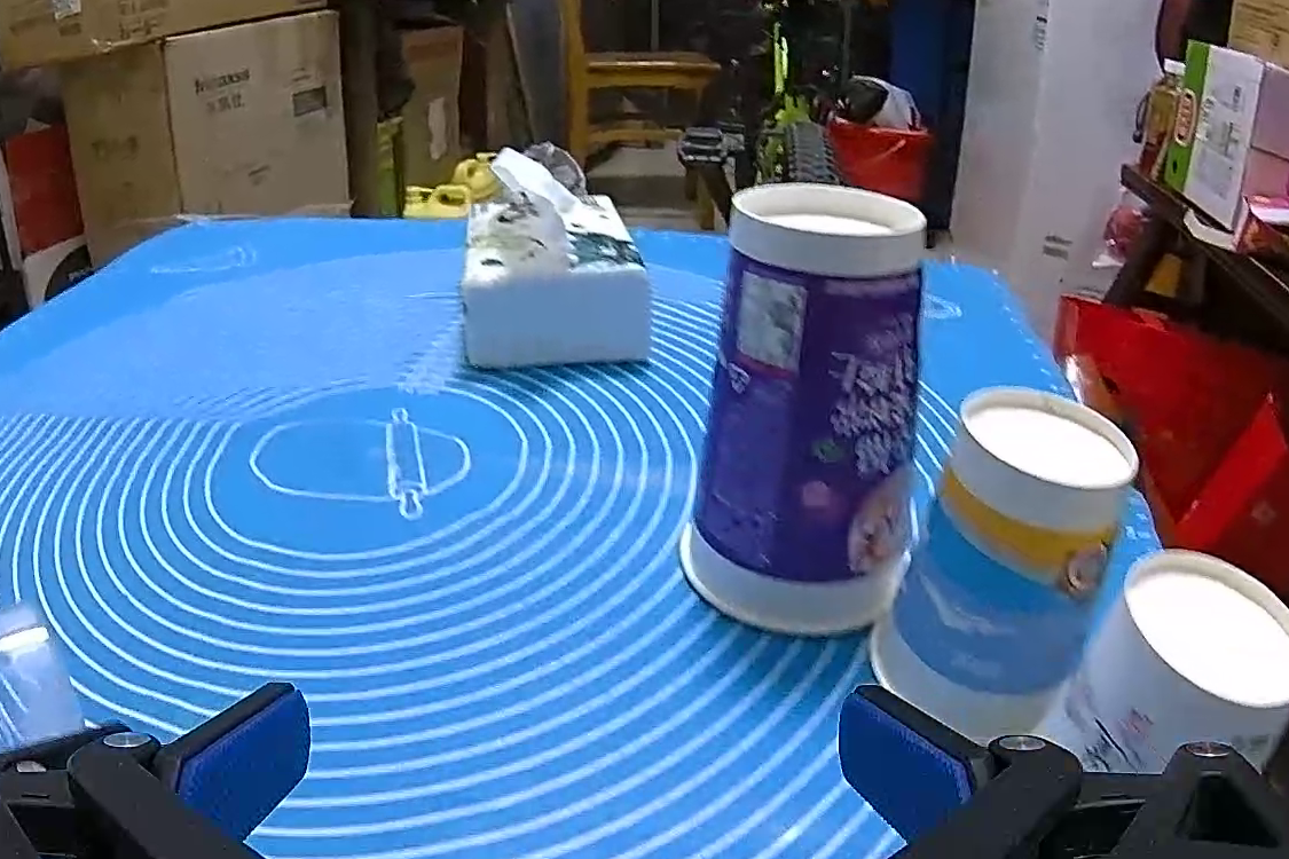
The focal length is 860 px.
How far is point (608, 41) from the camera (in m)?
2.678
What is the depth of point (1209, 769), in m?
0.075
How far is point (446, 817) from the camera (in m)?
0.208
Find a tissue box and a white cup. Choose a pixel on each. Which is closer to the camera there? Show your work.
Tissue box: pixel (584, 313), depth: about 40.6 cm
White cup: pixel (1195, 654), depth: about 14.2 cm
Comparison: 14.2 < 40.6
Closer: white cup
